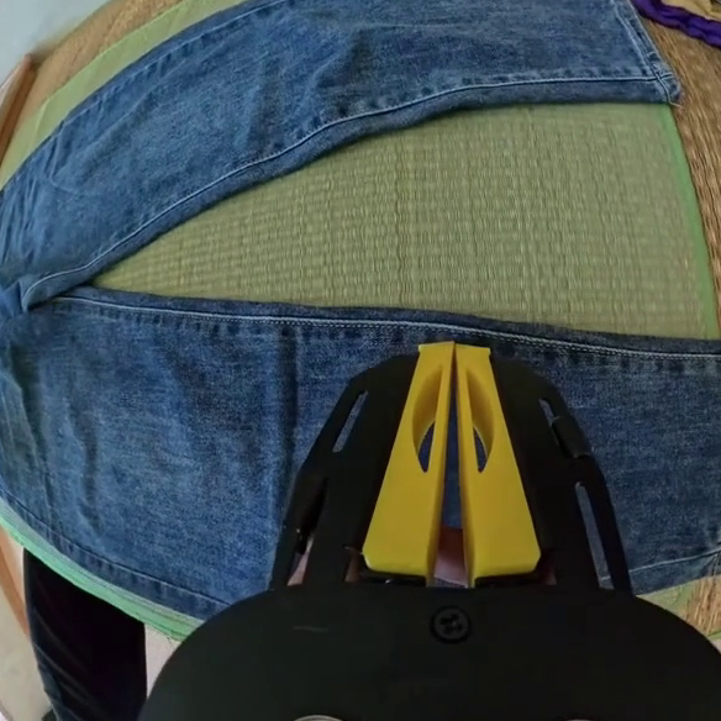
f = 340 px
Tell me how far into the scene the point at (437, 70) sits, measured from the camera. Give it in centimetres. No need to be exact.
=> 21 centimetres
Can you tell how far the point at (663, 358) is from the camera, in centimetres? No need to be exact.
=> 17 centimetres
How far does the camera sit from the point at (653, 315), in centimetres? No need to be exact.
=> 17 centimetres
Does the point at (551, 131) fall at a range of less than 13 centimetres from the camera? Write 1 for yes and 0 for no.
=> 0
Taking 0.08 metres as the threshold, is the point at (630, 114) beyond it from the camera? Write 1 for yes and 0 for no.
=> 1
